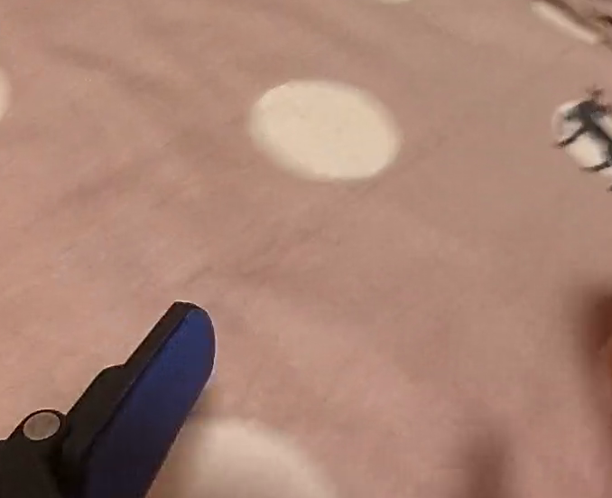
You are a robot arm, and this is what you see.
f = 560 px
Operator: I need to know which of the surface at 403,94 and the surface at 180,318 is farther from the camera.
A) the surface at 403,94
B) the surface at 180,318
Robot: A) the surface at 403,94
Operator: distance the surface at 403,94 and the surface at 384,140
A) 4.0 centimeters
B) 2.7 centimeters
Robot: A) 4.0 centimeters
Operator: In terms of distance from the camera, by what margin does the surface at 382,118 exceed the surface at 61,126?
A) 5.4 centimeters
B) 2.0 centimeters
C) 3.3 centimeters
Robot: A) 5.4 centimeters
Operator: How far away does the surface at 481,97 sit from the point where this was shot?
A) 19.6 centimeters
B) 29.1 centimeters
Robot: B) 29.1 centimeters
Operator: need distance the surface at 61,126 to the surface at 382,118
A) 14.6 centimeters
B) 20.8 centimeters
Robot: A) 14.6 centimeters
